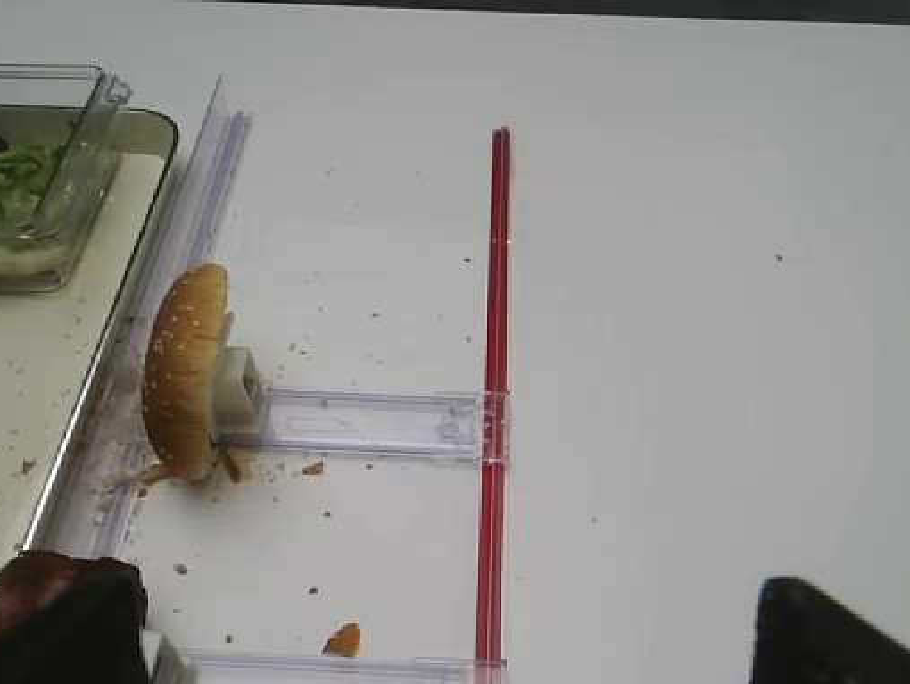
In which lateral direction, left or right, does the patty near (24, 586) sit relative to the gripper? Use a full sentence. The patty near (24, 586) lies to the gripper's left.
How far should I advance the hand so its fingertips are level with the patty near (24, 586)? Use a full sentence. Looking down the gripper's axis, the fingertips are behind the patty near (24, 586) by 15.3 centimeters.
